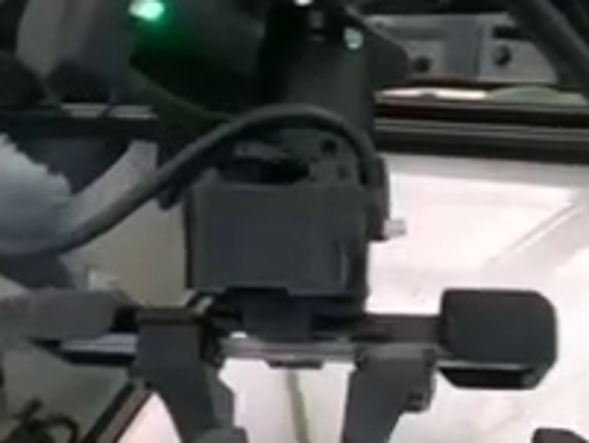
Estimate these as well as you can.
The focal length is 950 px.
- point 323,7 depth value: 33 cm
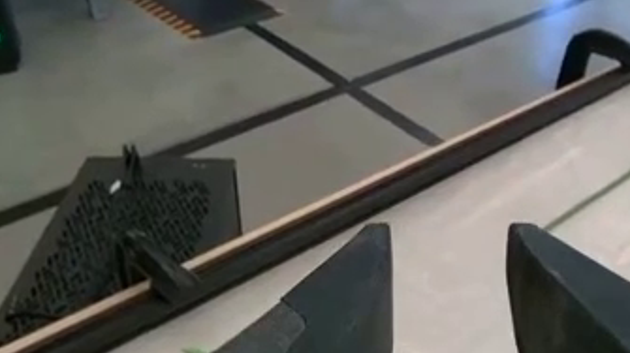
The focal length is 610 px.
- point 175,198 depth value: 98 cm
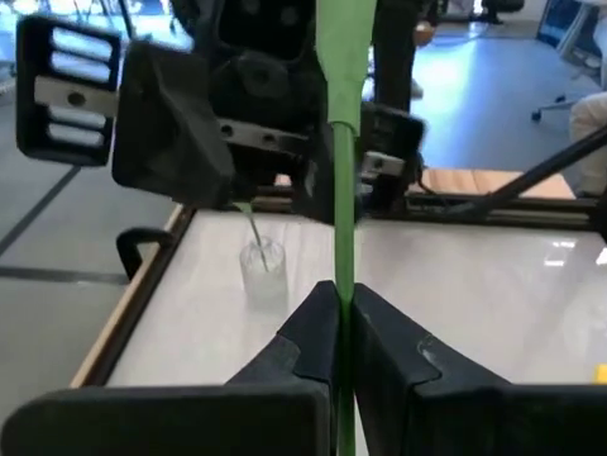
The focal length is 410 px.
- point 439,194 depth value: 78 cm
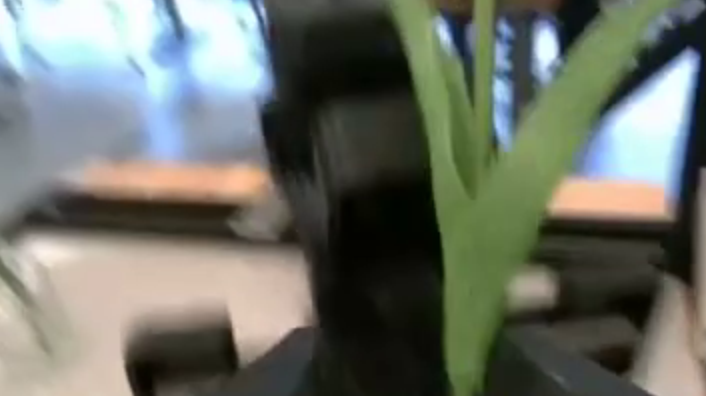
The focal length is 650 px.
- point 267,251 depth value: 72 cm
